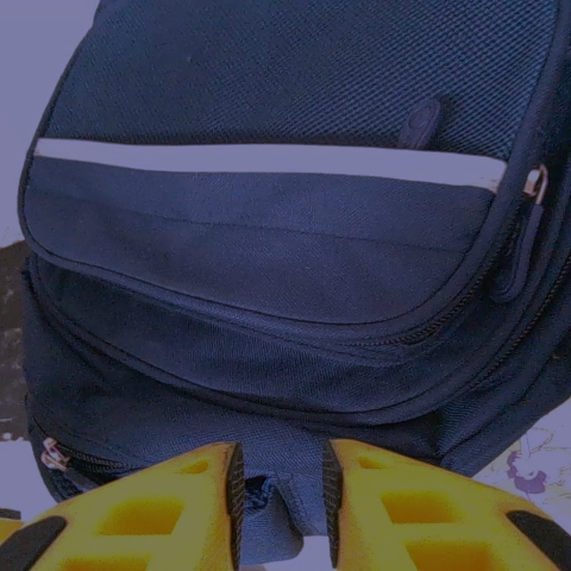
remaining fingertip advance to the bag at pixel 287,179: 9.2 centimeters.
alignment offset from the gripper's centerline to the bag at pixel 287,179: Right 0.3 centimeters, then up 3.7 centimeters.
